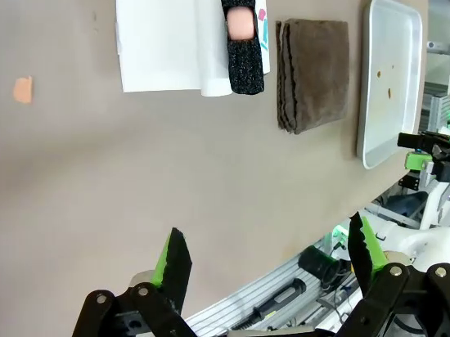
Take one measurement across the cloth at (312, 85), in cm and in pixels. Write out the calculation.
Actual span ≈ 16.9 cm
Endpoints: (312, 20), (312, 128)
Span in the image = 128 − 20 = 108 px
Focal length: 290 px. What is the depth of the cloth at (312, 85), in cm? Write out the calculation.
Depth = focal length × actual span / span in the image = 290 × 16.9 / 108 = 45.4 cm
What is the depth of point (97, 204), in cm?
27.6
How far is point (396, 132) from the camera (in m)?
0.748
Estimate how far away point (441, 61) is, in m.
2.307
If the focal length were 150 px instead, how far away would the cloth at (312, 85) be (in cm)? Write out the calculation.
Depth = focal length × actual span / span in the image = 150 × 16.9 / 108 = 23.5 cm
